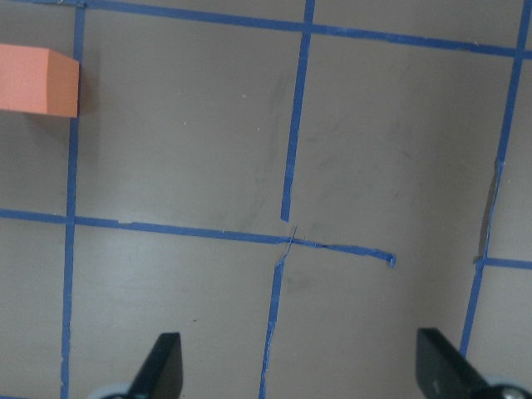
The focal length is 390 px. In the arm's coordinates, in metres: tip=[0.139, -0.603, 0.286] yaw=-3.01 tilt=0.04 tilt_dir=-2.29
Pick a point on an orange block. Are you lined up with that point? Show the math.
Orange block: pixel (39, 78)
Going straight down, the gripper lands at: (273, 230)
Gap right in the picture ≈ -0.219 m
Gap up in the picture ≈ 0.160 m
Picture right, in the arm's axes = (cos(yaw), sin(yaw)) = (cos(-3.01), sin(-3.01)) = (-0.991, -0.131)
Picture up, in the arm's axes = (-sin(yaw), cos(yaw)) = (0.131, -0.991)
Move = gap right * picture right + gap up * picture up = -0.219 * (-0.991, -0.131) + 0.160 * (0.131, -0.991) = (0.238, -0.130) m
New position = tip + move = (0.139, -0.603) + (0.238, -0.130) = (0.377, -0.733) m
Distance to move = sqrt(0.238^2 + (-0.130)^2) = 0.271 m
Lined up (within 0.02 m)? 0.271 >= 0.02, so no
